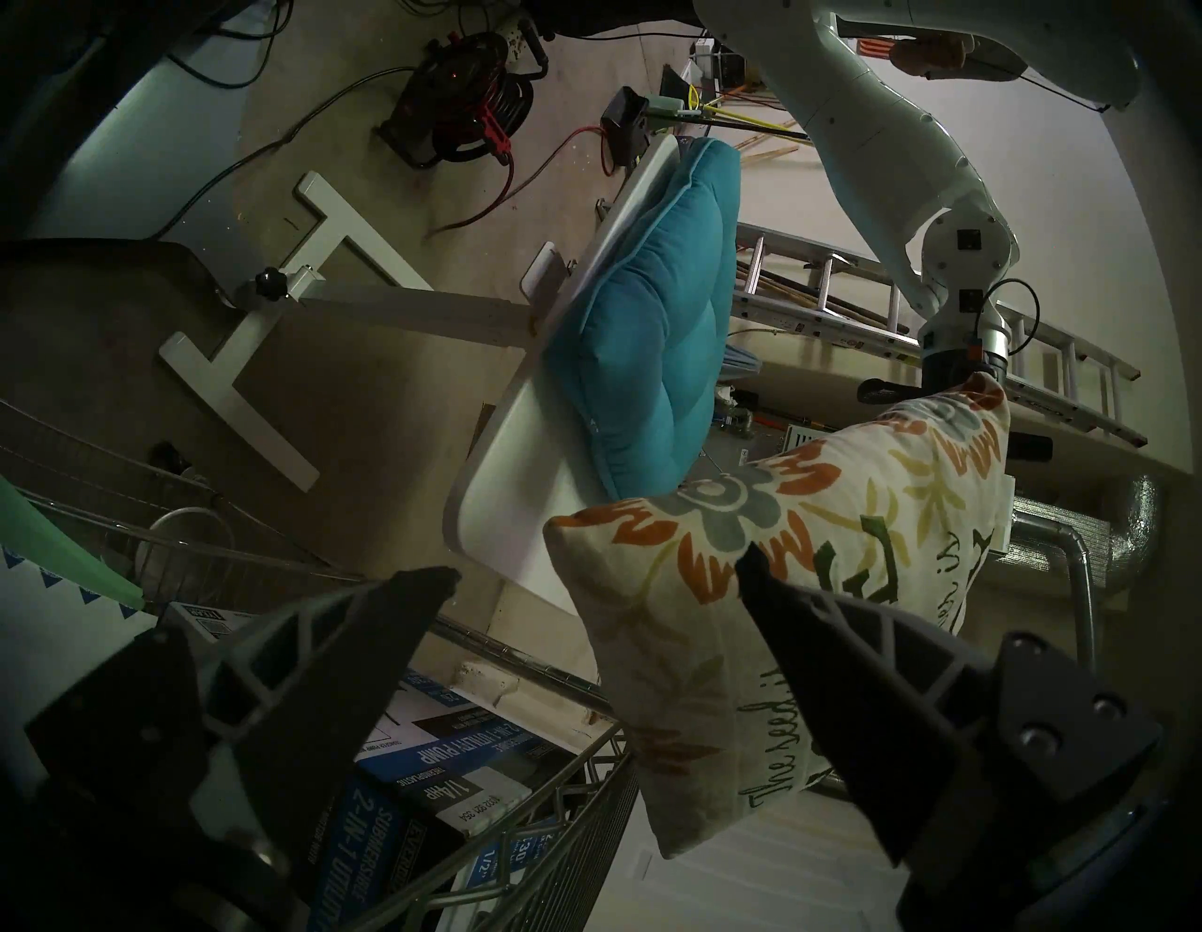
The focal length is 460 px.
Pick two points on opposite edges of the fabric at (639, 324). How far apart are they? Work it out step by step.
Real size ≈ 38.5 cm
Edge pixels: (608, 493), (665, 192)
Size in pixels = √((665 − 608)² + (493 − 192)²) = 306 px
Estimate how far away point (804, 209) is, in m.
2.285
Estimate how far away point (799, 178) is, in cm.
236.7
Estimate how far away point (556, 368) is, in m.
0.445
